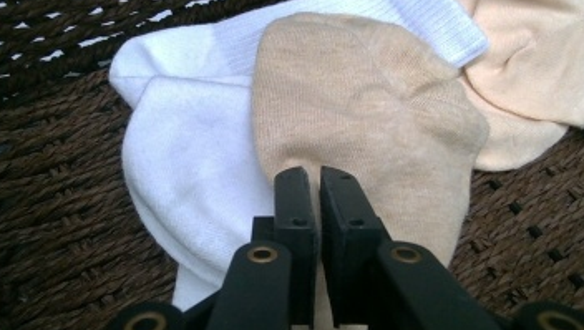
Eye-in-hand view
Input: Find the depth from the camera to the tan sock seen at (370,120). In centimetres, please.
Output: About 10.4 centimetres.
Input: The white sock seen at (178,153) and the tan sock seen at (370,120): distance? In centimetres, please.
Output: 6.1 centimetres
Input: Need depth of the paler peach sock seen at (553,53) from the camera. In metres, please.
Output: It's roughly 0.161 metres from the lens.
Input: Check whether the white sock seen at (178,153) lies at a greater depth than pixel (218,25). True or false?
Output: false
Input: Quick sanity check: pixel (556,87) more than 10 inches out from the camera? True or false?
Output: false
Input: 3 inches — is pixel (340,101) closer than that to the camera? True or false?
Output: false
